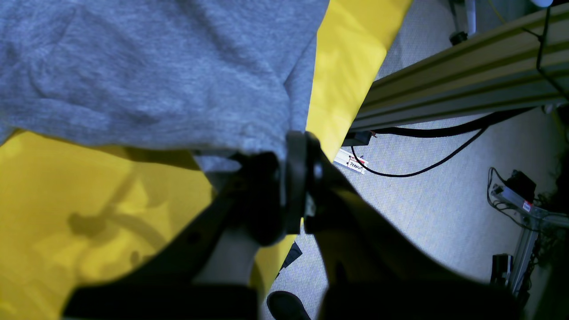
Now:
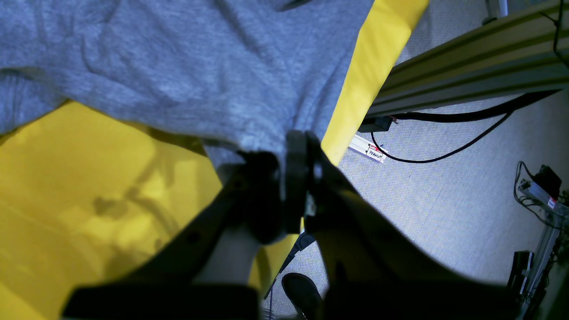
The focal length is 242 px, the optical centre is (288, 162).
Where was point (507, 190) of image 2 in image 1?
[481, 195]
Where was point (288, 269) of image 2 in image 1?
[273, 287]
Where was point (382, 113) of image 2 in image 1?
[361, 128]
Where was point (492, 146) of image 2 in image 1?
[465, 154]
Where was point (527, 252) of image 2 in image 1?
[505, 255]
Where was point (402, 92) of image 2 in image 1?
[380, 109]
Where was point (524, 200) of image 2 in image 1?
[498, 204]
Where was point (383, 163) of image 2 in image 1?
[364, 174]
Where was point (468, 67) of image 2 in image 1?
[444, 86]
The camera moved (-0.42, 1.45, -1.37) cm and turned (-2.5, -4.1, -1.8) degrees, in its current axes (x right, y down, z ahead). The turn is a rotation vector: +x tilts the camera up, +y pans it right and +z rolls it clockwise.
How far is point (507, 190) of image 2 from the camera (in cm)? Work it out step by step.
Match in image 1: (481, 195)
Lens distortion: small
Corrected for the turn = (481, 195) rotated by (2.5, 4.1, 1.8) degrees = (509, 193)
Disparity in y = 193 - 190 = 3 px, too small to triangulate
Depth by eye ≈ 125.8 cm
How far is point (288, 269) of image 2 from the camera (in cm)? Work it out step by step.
Match in image 1: (273, 287)
Lens distortion: small
Corrected for the turn = (273, 287) rotated by (2.5, 4.1, 1.8) degrees = (287, 273)
Disparity in y = 273 - 269 = 4 px, too small to triangulate
Depth by eye ≈ 100.3 cm
